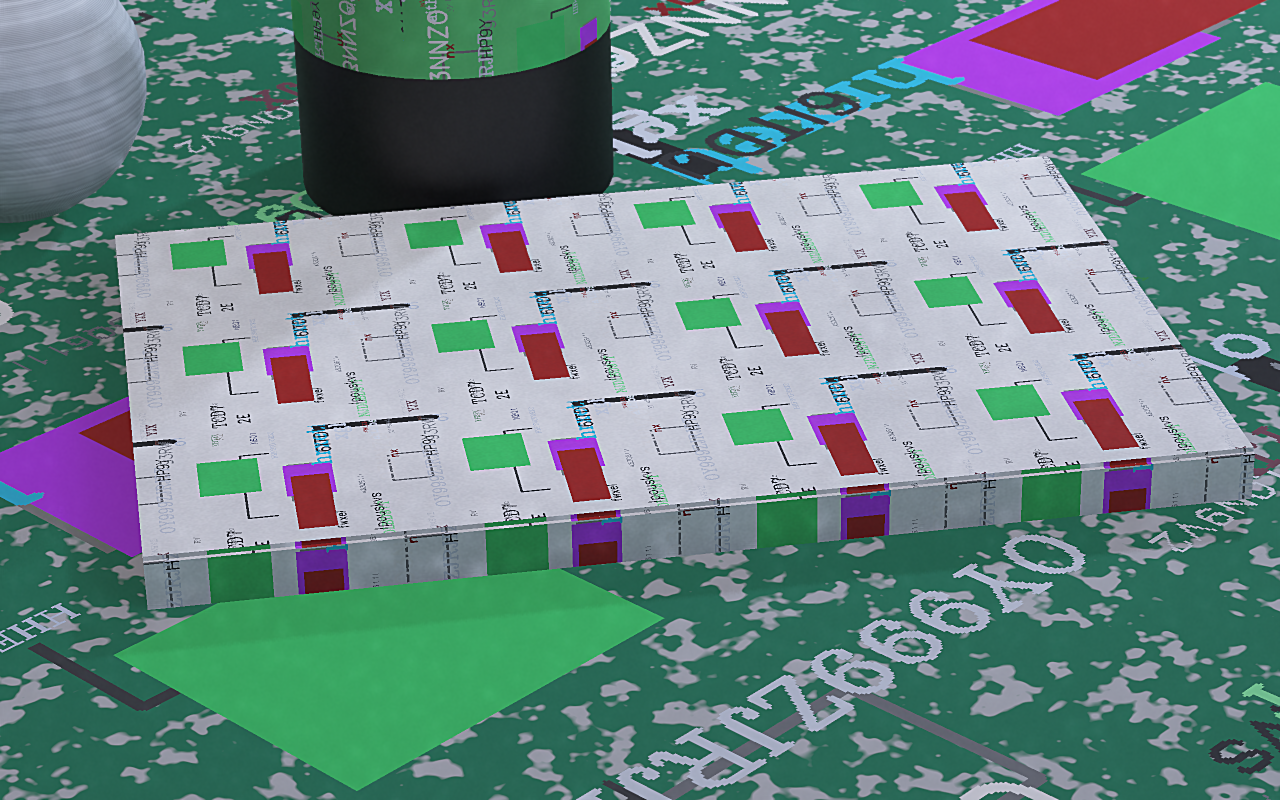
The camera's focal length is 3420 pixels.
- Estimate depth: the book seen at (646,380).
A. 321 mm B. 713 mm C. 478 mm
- B. 713 mm
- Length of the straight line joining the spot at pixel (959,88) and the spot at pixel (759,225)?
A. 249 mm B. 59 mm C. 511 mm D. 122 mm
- D. 122 mm
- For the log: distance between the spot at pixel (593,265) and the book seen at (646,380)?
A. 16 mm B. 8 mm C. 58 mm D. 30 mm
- C. 58 mm
